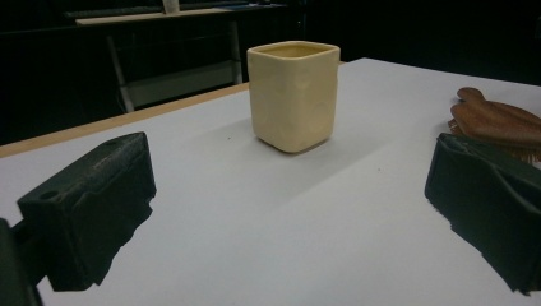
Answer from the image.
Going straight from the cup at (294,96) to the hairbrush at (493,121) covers 8.0 inches.
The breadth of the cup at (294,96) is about 3.8 inches.
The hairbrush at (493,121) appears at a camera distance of 10.9 inches.
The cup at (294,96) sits 10.9 inches from the camera.
